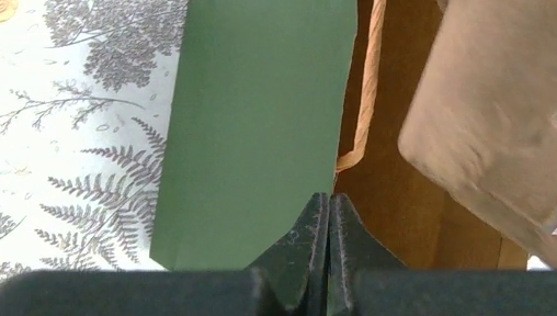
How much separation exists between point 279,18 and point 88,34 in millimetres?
231

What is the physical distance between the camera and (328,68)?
150 millimetres

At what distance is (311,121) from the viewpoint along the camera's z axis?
157 mm

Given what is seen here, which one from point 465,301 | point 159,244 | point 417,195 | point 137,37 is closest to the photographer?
point 465,301

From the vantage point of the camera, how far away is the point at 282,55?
18.5cm

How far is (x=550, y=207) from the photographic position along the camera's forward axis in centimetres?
8.2

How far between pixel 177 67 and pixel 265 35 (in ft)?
0.66

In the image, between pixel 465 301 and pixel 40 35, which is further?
pixel 40 35

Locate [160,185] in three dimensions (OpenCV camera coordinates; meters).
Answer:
(-0.089, 0.021, 0.381)

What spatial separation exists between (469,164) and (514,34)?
0.03 metres

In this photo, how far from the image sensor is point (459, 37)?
93 mm

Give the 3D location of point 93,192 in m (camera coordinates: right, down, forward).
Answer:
(-0.136, 0.025, 0.372)

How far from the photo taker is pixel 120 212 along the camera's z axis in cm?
37.8

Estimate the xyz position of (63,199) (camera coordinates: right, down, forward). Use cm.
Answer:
(-15.4, 2.9, 36.5)

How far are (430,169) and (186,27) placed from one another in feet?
1.00

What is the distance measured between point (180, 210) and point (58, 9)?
181 mm

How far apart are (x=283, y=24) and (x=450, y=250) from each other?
0.13 m

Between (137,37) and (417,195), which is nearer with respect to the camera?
(417,195)

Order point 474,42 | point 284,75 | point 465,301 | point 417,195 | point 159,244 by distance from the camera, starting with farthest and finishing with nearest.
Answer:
point 159,244 → point 417,195 → point 284,75 → point 474,42 → point 465,301

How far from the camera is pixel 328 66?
0.15 m

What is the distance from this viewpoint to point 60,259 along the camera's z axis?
0.36m

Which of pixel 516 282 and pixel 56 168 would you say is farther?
pixel 56 168

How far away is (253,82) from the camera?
21.3 centimetres
